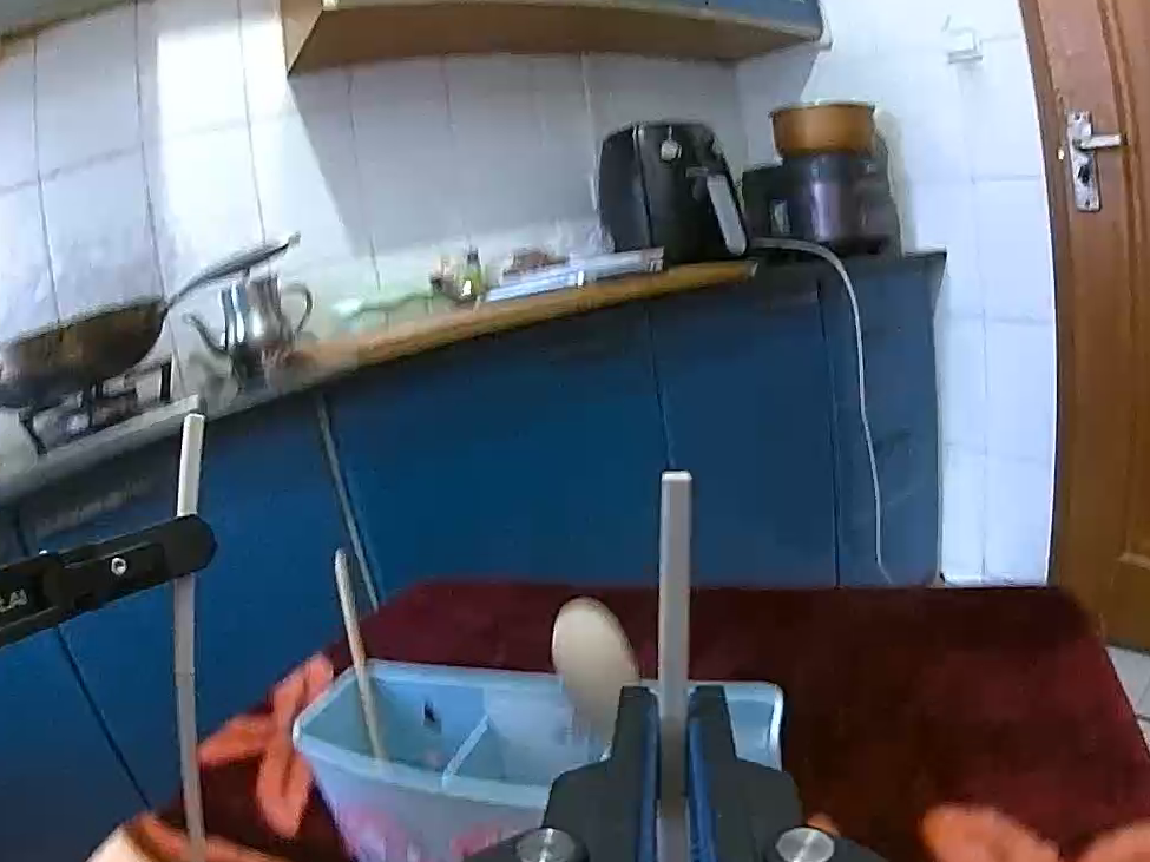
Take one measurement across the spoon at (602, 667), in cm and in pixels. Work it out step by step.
True size ≈ 3.0 cm
Opposite edges: (562, 682), (635, 655)
Apparent size = √((635 - 562)² + (682 - 655)²) = 78 px
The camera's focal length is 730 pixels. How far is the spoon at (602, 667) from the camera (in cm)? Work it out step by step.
Depth = focal length × true size / apparent size = 730 × 3.0 / 78 = 28.1 cm
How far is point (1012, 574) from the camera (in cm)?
154.1
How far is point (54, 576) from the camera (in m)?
0.133
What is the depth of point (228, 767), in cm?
39.5
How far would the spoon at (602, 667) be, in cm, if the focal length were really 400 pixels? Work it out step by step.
Depth = focal length × true size / apparent size = 400 × 3.0 / 78 = 15.4 cm
